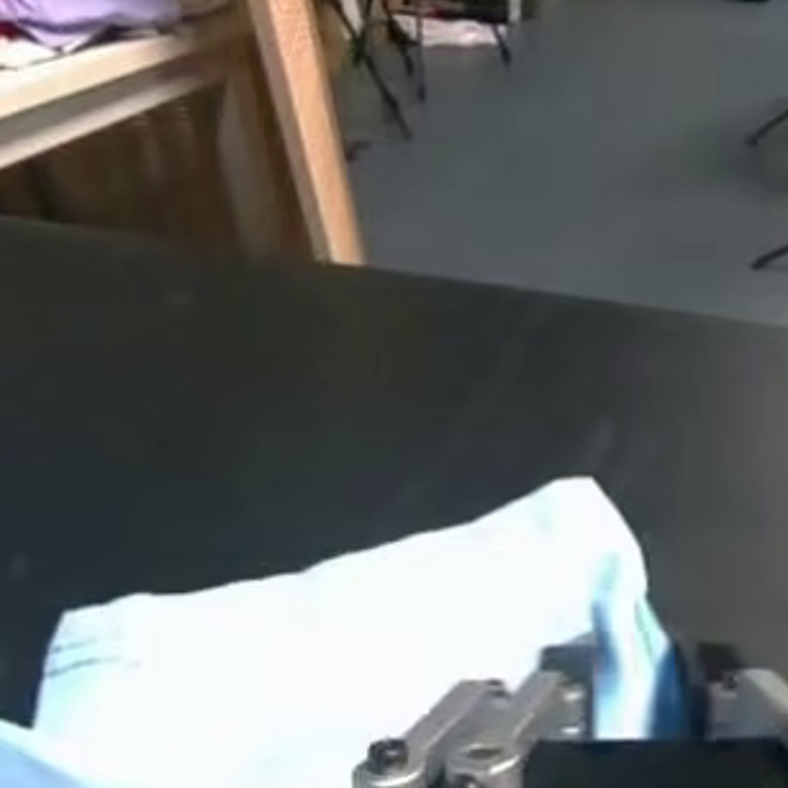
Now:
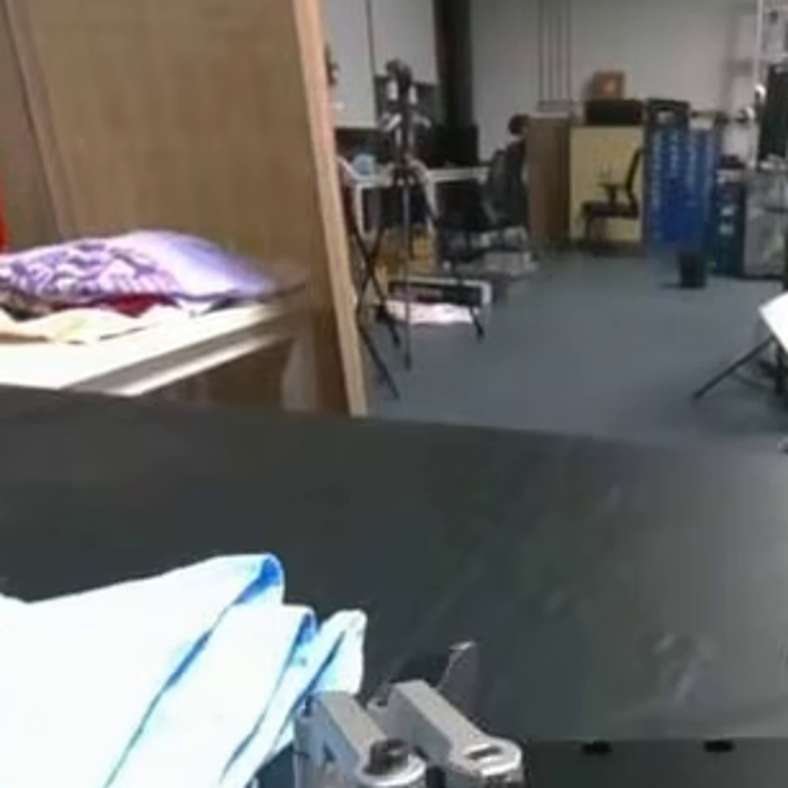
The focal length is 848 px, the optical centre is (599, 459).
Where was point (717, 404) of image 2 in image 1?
[773, 151]
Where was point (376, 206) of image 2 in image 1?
out of view
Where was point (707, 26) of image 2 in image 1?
out of view
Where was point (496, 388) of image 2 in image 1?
[523, 128]
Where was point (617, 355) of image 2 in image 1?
[662, 88]
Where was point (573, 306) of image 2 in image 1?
[615, 25]
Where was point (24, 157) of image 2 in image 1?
out of view
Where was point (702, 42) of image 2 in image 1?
out of view
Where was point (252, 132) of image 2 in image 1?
out of view
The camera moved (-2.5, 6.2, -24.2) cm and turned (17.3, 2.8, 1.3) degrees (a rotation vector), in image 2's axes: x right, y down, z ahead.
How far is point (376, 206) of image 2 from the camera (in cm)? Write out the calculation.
Match in image 1: out of view, so can't triangulate
Depth: about 509.5 cm
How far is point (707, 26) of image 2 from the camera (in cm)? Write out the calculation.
Match in image 1: out of view, so can't triangulate
Depth: about 635.7 cm
